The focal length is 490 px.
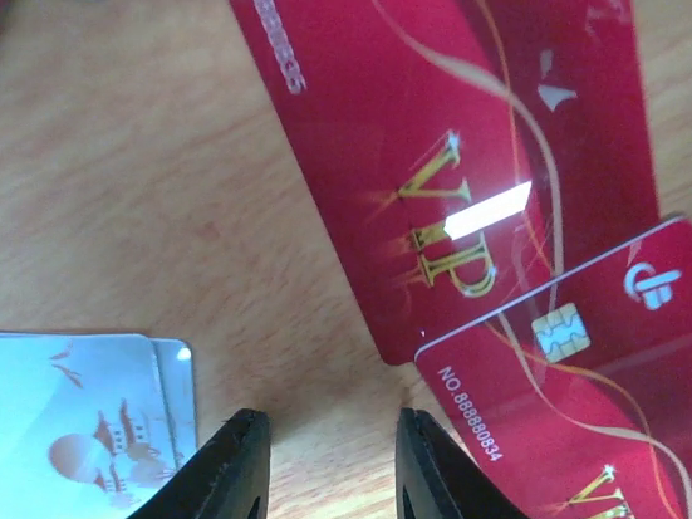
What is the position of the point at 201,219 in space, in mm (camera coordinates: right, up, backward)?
(-24, 7, -80)

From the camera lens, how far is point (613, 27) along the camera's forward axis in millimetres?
73

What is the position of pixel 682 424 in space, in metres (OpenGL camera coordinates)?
(0.070, -0.034, -0.104)

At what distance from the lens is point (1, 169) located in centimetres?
7.5

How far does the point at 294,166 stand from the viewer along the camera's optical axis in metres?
0.078

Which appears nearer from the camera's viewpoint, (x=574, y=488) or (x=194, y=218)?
(x=194, y=218)

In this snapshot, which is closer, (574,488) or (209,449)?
(209,449)

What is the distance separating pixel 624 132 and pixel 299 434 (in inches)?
3.14

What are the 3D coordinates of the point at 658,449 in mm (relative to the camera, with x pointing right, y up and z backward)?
(67, -41, -106)

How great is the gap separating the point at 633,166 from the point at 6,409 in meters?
0.121

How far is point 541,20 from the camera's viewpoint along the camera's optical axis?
72 mm

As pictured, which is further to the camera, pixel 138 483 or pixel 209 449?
pixel 138 483

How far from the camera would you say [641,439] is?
105 mm

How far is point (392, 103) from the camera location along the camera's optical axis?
7.5cm

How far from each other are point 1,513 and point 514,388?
0.362 feet

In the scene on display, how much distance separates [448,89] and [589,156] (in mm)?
26

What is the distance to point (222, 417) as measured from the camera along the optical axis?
0.096m

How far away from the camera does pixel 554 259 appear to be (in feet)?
0.287

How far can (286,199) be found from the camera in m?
0.080

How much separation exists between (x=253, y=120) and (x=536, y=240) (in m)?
0.052

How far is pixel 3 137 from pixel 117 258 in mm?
25
